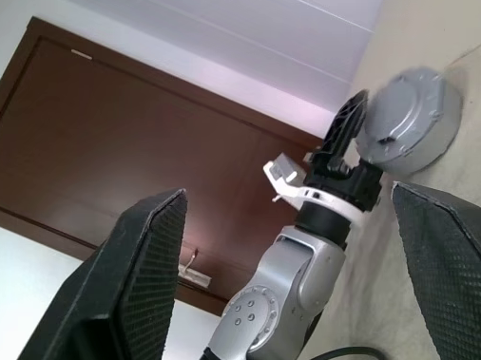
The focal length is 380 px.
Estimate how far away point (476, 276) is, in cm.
6.6
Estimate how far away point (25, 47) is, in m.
1.256
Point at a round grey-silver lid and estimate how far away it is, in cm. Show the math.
Position in the image: (412, 122)
Edges: (385, 170), (436, 73)
Size in the image = √((436 − 385)² + (170 − 73)²) = 110 px
True size ≈ 8.8 cm
Distance = focal length × true size / size in the image = 380 × 8.8 / 110 = 30.4 cm
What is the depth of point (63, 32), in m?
1.280
